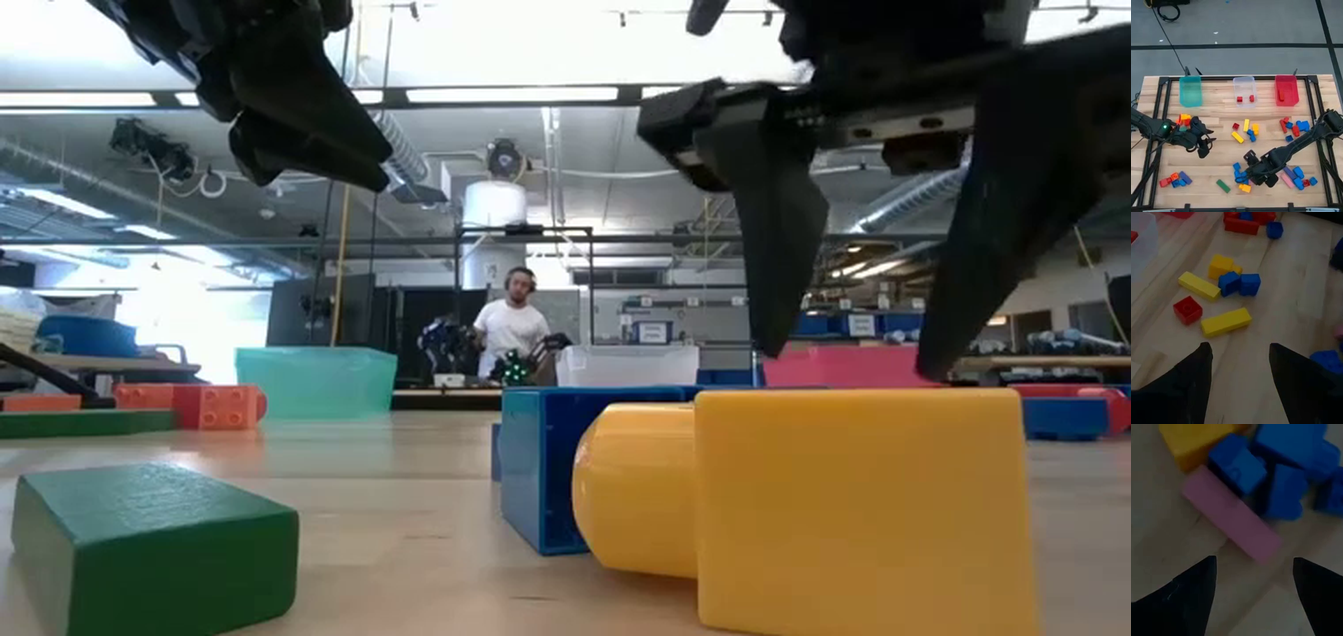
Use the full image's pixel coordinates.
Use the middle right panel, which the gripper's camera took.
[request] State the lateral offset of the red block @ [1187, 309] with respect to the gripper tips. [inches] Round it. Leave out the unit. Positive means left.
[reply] 3
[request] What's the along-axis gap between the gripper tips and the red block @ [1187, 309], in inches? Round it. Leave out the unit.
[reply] 7
